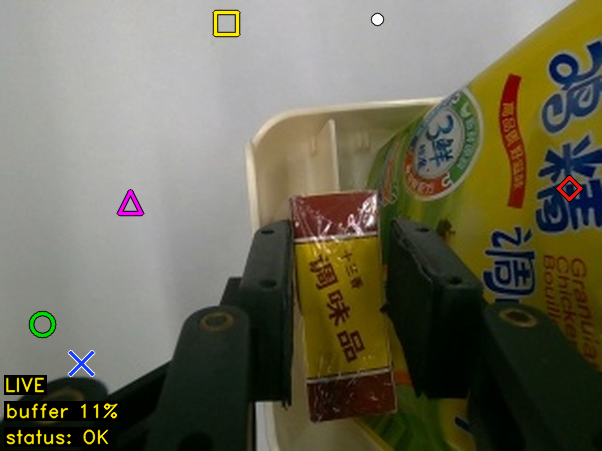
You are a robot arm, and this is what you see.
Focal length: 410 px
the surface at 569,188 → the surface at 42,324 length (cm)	23.9
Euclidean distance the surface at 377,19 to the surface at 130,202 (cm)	17.4
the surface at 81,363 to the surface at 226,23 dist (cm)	20.0
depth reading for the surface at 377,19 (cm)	23.8
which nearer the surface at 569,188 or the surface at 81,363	surface at 569,188
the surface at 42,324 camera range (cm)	21.4
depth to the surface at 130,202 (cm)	22.0
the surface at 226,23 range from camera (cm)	22.6
